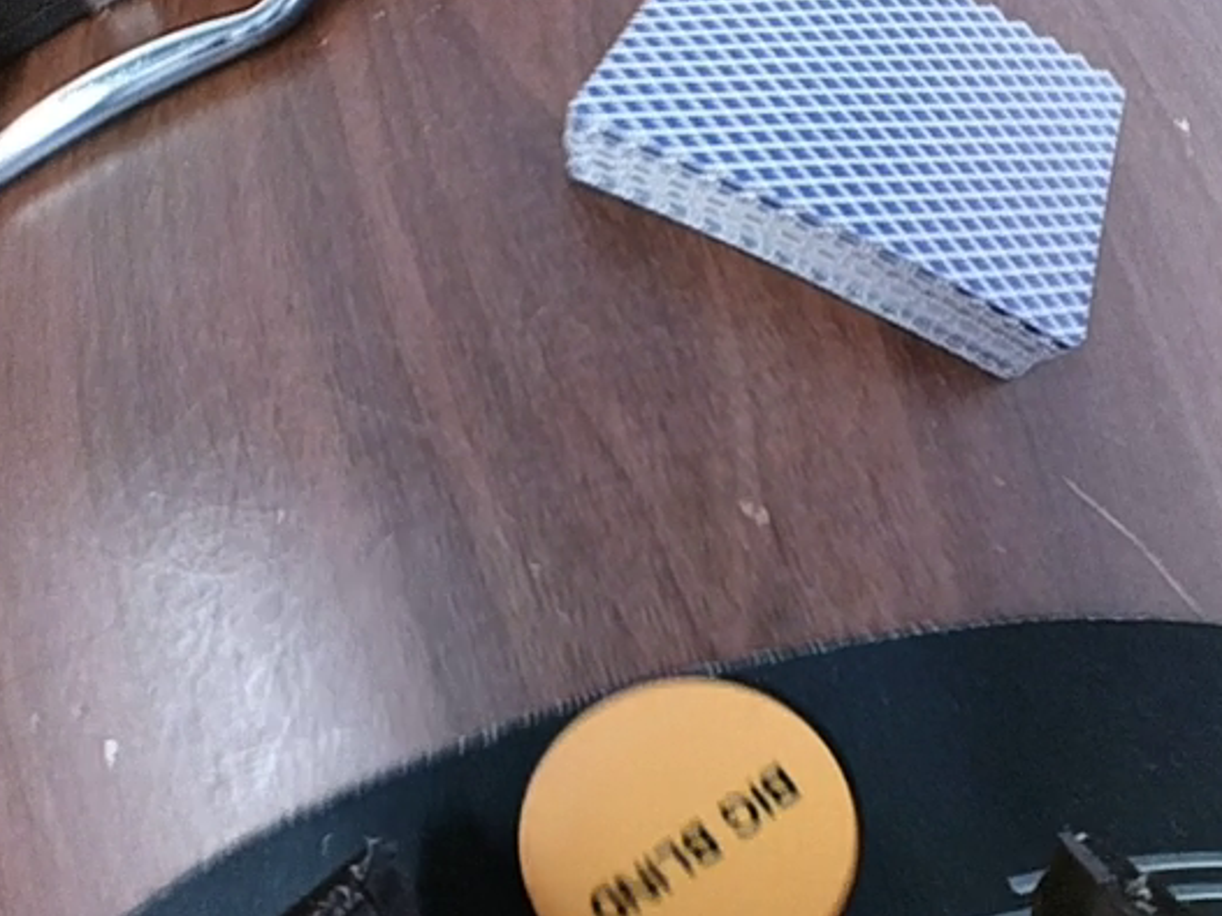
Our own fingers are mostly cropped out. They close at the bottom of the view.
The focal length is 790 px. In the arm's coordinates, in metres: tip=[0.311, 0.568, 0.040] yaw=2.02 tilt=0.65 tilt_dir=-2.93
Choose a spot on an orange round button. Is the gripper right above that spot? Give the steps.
Orange round button: pixel (689, 815)
Where the gripper would land: (718, 878)
Offset right in the image ≈ -0.004 m
Offset up in the image ≈ 0.011 m
Image right, in the arm's axes = (cos(yaw), sin(yaw)) = (cos(2.02), sin(2.02)) = (-0.434, 0.901)
Image up, in the arm's axes = (-sin(yaw), cos(yaw)) = (-0.901, -0.434)
Move = offset right × image right + offset up × image up = -0.004 × (-0.434, 0.901) + 0.011 × (-0.901, -0.434) = (-0.008, -0.008) m
New position = tip + move = (0.311, 0.568) + (-0.008, -0.008) = (0.303, 0.560) m
Length of the move = √((-0.008)² + (-0.008)²) = 0.011 m
Lined up (within 0.02 m)? 0.011 < 0.02, so yes
